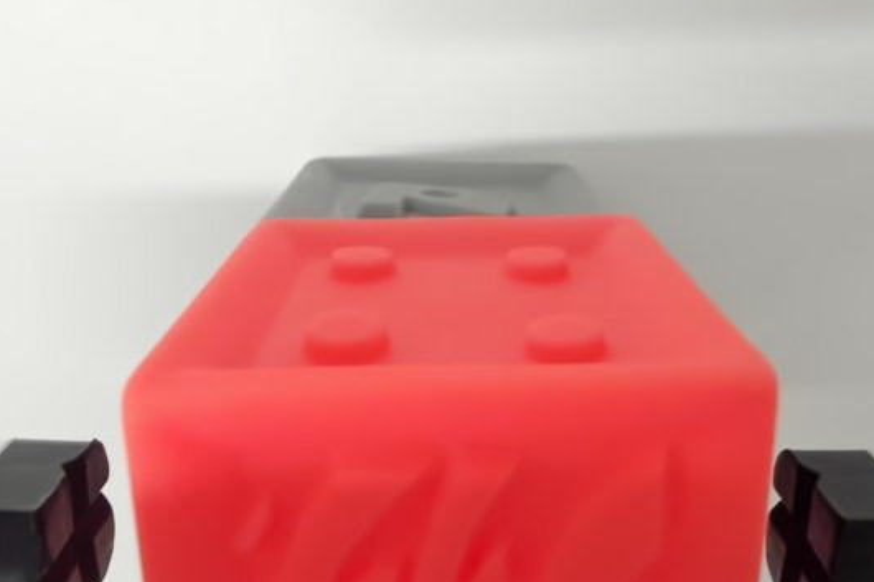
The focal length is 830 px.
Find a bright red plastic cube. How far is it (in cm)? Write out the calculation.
Pixel: (418, 427)
Opposite edges: (127, 428), (772, 428)
Size in the image = 772 - 127 = 645 px
True size ≈ 5.5 cm
Depth = focal length × true size / size in the image = 830 × 5.5 / 645 = 7.1 cm
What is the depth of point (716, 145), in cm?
17.1
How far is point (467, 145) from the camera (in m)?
0.17
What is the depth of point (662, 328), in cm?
8.3
